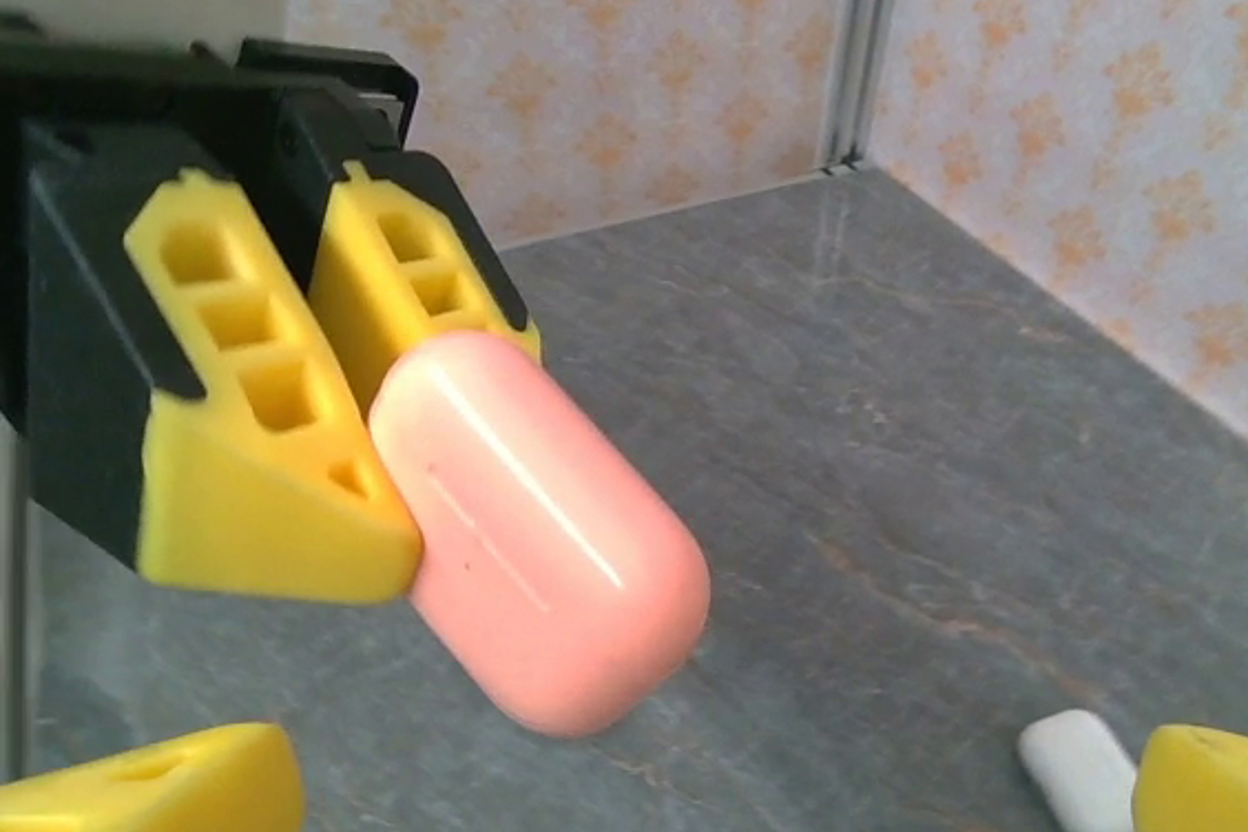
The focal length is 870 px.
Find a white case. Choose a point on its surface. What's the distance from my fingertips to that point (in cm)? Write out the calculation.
Where the fingertips would meet: at (720, 767), depth ≈ 9.3 cm
White case: at (1080, 780), depth ≈ 38.4 cm
Ahead = object depth - fingertip depth = 38.4 - 9.3 = 29.1 cm
Right of the fingertips ≈ 16.2 cm
Down from the fingertips ≈ 11.6 cm
Total distance = √(ahead² + right² + down²) = √(29.1² + 16.2² + 11.6²) = 35.3 cm
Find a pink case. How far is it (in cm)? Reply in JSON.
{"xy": [543, 538], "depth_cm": 11.6}
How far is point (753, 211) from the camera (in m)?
0.77
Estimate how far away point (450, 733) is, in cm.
40.4
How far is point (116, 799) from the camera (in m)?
0.07
